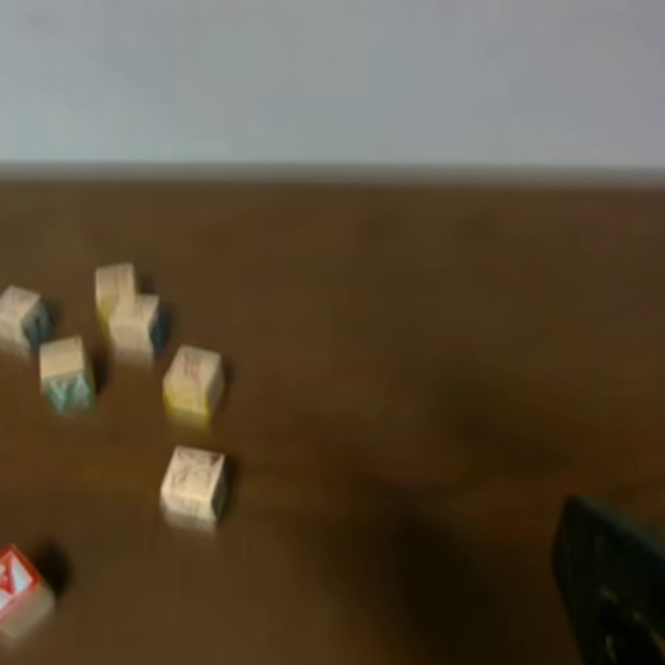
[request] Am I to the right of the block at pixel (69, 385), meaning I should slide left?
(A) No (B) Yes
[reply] B
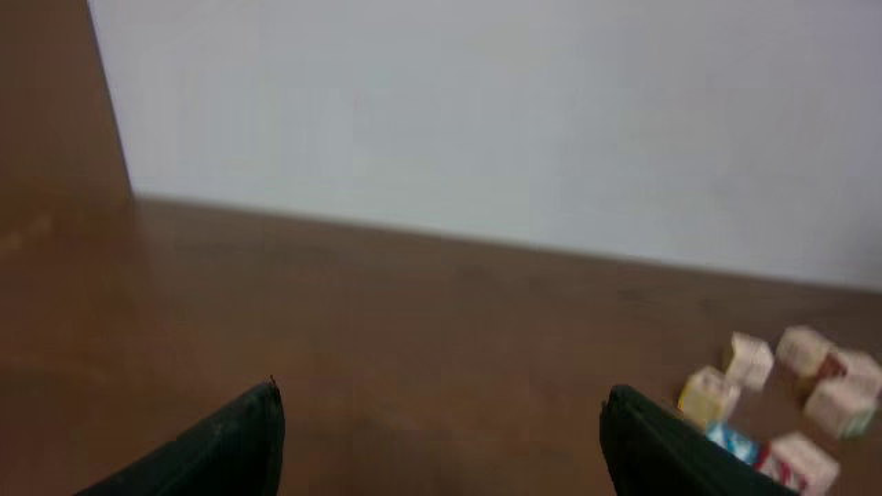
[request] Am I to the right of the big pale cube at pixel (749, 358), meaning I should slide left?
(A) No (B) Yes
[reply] A
